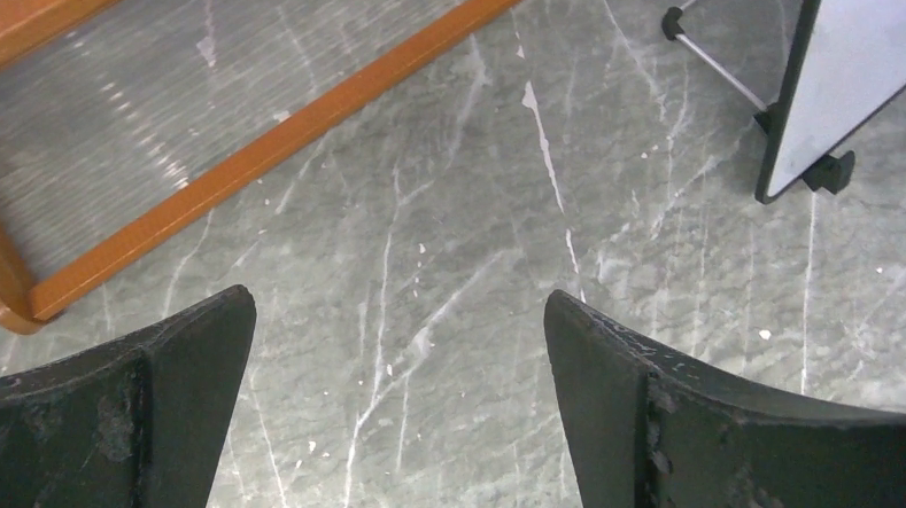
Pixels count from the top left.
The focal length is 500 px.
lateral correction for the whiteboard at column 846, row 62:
Right
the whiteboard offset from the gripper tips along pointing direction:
6.4 inches
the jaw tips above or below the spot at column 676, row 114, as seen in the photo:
Below
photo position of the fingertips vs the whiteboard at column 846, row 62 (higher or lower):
Lower
